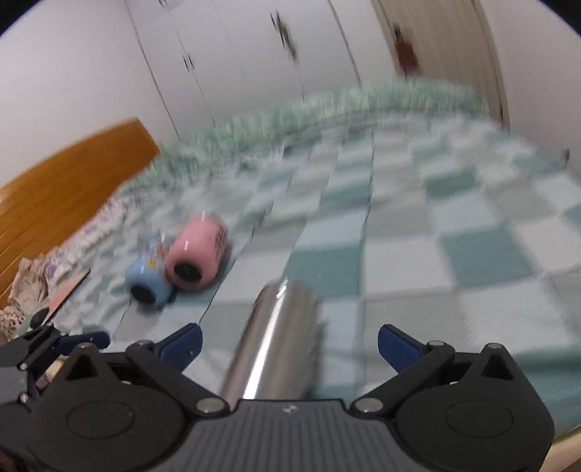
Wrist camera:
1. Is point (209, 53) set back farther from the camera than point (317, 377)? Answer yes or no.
yes
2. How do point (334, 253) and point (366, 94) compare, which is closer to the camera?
point (334, 253)
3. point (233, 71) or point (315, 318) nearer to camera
point (315, 318)
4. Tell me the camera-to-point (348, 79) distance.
approximately 168.7 cm
